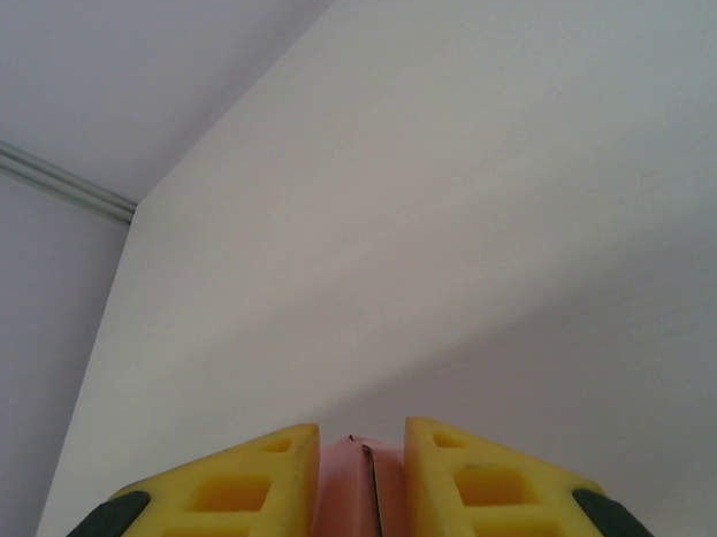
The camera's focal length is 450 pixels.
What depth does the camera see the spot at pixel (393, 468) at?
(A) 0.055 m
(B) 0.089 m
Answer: (B)
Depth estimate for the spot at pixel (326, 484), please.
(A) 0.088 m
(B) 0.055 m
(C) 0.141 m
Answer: (A)
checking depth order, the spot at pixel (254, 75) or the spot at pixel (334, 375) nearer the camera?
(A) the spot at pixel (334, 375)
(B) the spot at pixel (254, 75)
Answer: (A)
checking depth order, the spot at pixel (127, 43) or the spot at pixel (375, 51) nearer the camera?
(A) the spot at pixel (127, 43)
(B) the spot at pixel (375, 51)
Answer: (B)
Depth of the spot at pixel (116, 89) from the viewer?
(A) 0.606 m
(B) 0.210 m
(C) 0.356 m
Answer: (A)
